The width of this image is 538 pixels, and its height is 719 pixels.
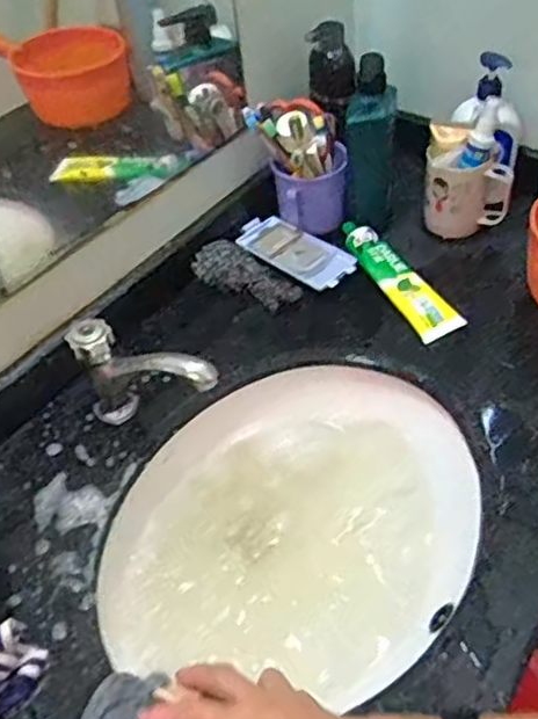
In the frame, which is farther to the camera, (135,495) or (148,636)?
(135,495)

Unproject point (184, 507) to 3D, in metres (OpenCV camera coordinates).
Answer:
(-0.083, 0.148, 0.736)

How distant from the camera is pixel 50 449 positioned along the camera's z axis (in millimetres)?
731

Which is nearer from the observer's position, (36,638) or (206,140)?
(36,638)

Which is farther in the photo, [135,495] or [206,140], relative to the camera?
[206,140]

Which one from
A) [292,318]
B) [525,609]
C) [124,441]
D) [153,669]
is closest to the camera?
[525,609]

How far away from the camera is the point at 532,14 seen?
86.8cm

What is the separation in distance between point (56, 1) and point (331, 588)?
40.00 inches

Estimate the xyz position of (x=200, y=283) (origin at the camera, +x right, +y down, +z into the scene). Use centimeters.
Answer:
(-7.9, -9.0, 85.3)

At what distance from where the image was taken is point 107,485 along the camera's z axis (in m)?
0.697

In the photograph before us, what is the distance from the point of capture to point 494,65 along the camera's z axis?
80.3 cm

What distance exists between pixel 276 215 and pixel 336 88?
0.567 feet

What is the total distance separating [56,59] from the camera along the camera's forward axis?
1103 mm

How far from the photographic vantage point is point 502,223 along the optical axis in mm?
864

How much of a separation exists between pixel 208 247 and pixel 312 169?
154mm

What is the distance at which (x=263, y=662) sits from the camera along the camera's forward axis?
2.136ft

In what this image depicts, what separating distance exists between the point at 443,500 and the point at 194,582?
25.4cm

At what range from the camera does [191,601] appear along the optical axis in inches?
26.87

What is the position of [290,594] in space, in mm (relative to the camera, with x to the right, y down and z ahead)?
(22, 224, 691)

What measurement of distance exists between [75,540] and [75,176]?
56.3cm

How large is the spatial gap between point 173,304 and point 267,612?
0.359 metres

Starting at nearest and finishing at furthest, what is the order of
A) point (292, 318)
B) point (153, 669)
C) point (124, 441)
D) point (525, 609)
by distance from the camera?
point (525, 609), point (153, 669), point (124, 441), point (292, 318)

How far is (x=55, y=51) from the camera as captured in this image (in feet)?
3.607
